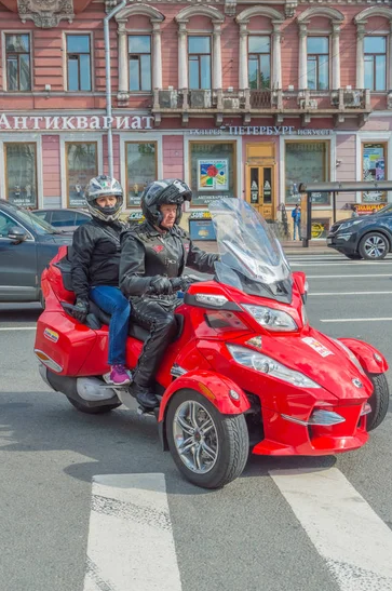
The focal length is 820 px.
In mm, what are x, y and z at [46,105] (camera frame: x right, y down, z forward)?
(-5744, -7325, 31607)

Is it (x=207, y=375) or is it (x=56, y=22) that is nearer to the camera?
(x=207, y=375)

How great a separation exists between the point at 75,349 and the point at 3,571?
7.57 feet

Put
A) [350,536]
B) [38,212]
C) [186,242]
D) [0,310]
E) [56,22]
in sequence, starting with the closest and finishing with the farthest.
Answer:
[350,536]
[186,242]
[0,310]
[38,212]
[56,22]

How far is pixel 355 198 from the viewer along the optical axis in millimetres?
32514

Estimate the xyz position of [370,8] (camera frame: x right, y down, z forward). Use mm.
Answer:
(6999, -11492, 32872)

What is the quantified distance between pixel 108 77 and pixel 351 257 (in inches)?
569

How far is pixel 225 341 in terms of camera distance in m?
4.74

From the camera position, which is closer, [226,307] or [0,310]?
[226,307]

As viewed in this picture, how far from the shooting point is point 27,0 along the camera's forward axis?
3070cm

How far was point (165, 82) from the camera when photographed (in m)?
32.2

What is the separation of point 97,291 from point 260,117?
2787 cm

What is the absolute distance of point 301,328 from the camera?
4813mm

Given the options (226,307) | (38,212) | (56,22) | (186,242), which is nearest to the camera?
(226,307)

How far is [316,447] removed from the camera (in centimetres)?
450

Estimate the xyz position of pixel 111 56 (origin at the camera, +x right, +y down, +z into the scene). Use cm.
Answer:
(-327, -925, 3179)

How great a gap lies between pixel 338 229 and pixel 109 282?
52.1ft

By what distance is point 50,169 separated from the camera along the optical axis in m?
31.9

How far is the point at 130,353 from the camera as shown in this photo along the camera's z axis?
17.9 ft

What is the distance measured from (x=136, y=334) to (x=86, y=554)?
6.32 feet

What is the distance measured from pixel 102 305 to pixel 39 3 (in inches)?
1094

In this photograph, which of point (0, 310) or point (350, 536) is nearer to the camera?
point (350, 536)

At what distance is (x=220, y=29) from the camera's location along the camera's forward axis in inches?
1268
